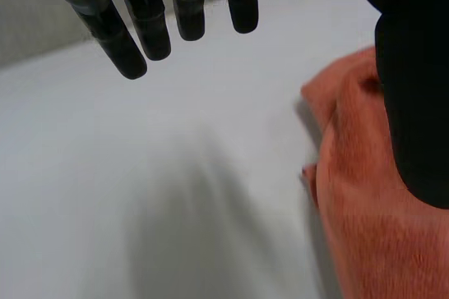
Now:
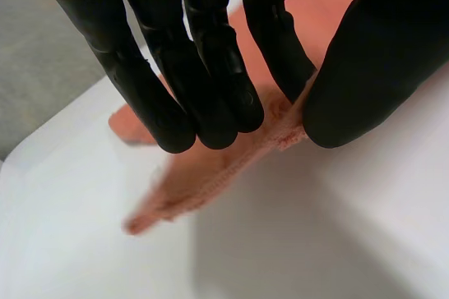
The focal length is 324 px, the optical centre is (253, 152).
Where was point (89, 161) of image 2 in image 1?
[7, 130]
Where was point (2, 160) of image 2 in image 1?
out of view
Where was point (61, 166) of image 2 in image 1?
out of view
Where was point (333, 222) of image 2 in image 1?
[169, 251]
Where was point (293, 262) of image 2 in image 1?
[125, 274]
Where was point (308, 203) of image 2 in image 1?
[160, 231]
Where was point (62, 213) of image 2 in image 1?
out of view
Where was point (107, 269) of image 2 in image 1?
out of view
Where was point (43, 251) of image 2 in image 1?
out of view
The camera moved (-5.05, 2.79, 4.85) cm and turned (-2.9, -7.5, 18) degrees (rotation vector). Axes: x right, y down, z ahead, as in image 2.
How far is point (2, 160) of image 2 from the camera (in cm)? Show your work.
In image 1: out of view, so can't triangulate
Depth by eye: about 56.1 cm
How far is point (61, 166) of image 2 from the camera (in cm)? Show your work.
In image 1: out of view, so can't triangulate
Depth by eye: about 40.1 cm
